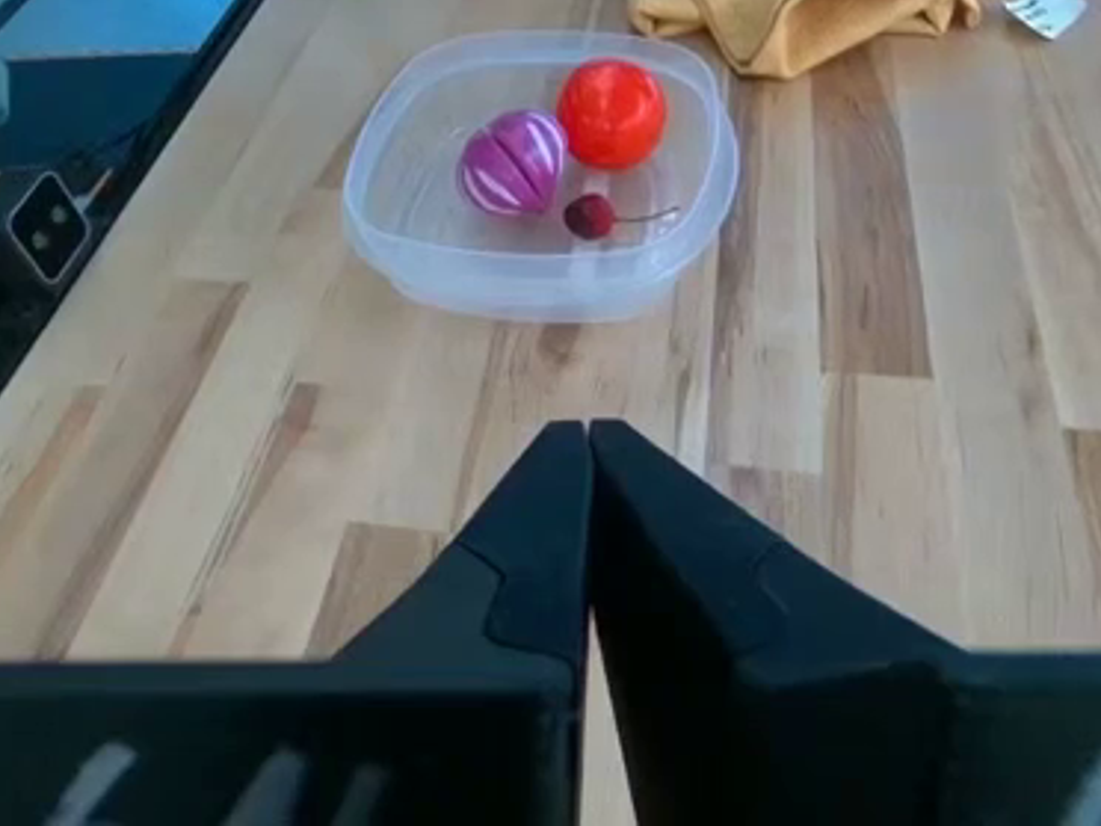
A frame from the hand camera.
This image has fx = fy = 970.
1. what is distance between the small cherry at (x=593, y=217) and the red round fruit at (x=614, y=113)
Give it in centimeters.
5.2
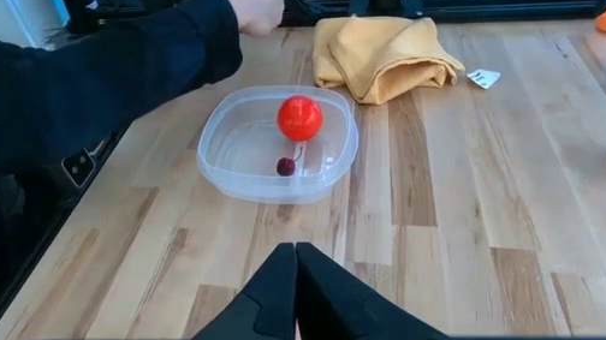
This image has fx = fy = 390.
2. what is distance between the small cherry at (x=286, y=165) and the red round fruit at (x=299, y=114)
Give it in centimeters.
6.2
